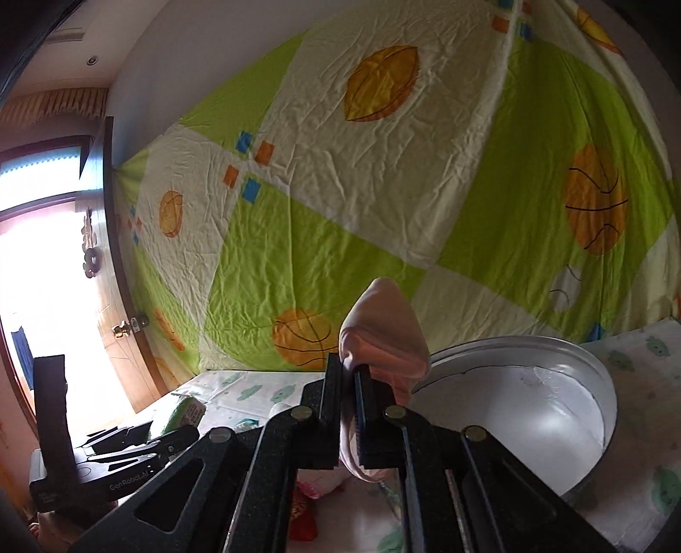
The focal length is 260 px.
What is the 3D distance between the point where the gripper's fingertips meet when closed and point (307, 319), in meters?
0.341

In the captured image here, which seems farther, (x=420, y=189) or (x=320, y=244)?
(x=320, y=244)

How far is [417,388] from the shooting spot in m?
0.337

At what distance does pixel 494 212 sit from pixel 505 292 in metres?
0.123

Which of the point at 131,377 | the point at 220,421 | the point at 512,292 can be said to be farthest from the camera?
the point at 131,377

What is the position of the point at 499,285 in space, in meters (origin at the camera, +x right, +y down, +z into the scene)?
(0.237, -0.011, 0.347)

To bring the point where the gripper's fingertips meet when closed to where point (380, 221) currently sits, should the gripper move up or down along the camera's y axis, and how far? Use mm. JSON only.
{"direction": "up", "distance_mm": 139}

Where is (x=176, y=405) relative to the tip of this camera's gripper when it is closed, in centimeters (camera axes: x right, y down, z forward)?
(-15.4, 6.6, 5.8)

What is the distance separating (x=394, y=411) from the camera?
3.23 inches

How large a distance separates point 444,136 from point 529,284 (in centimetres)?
25.0

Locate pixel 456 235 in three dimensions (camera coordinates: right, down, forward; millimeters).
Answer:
(160, -80, 338)

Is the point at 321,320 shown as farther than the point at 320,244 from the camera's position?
Yes

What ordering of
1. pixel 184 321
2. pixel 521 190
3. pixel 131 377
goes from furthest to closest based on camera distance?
pixel 131 377, pixel 184 321, pixel 521 190

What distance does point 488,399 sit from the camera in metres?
0.284

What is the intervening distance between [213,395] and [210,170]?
0.513 meters

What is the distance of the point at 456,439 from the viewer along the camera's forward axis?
70mm

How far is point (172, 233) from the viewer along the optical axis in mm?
562

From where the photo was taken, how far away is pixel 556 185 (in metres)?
0.260

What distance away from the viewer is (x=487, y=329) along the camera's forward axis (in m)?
0.373

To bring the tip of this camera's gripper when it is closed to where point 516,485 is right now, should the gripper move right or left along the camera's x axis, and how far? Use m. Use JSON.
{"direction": "right", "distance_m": 0.046}

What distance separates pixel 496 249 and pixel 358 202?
0.217 metres

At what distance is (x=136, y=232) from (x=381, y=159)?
2.671ft

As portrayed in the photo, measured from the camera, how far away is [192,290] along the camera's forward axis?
582 millimetres

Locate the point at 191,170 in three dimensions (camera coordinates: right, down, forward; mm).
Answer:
(-350, -282, 481)

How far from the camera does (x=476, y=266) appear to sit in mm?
351

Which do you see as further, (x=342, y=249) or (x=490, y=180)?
(x=342, y=249)

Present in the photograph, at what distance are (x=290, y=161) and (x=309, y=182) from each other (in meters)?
0.054
